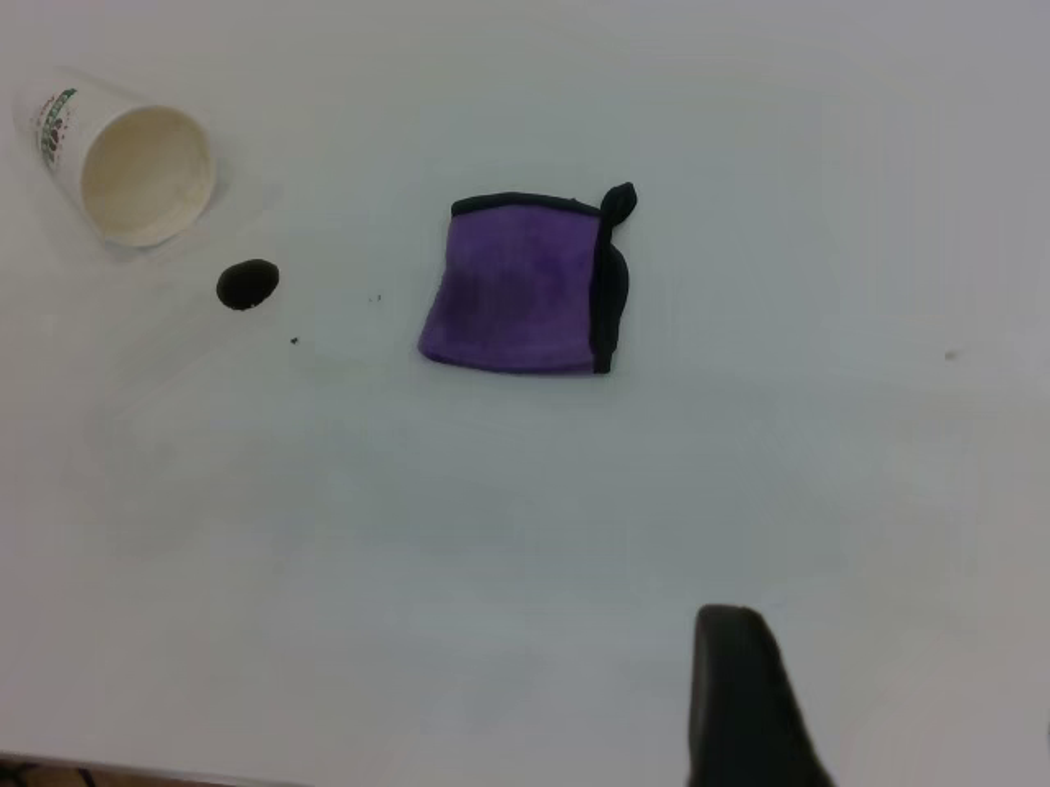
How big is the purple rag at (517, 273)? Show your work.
True size ~ 10.9 cm
Endpoints: (446, 266), (627, 284)
Size in pixels = sqrt((627 - 446)**2 + (284 - 266)**2) = 182 px
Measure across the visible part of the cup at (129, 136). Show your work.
True size ~ 7.5 cm
Endpoints: (63, 190), (167, 106)
Size in pixels = sqrt((167 - 63)**2 + (190 - 106)**2) = 134 px
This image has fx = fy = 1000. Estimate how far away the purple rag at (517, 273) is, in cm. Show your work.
Distance = focal length * true size / size in pixels = 1000 * 10.9 / 182 = 59.9 cm
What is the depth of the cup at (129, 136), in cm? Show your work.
Distance = focal length * true size / size in pixels = 1000 * 7.5 / 134 = 56.0 cm
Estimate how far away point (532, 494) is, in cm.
52.8
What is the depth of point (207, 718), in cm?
47.7
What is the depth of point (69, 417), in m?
0.57
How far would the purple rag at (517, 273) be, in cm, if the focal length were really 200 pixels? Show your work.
Distance = focal length * true size / size in pixels = 200 * 10.9 / 182 = 12.0 cm
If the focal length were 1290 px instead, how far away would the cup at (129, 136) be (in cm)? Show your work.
Distance = focal length * true size / size in pixels = 1290 * 7.5 / 134 = 72.2 cm
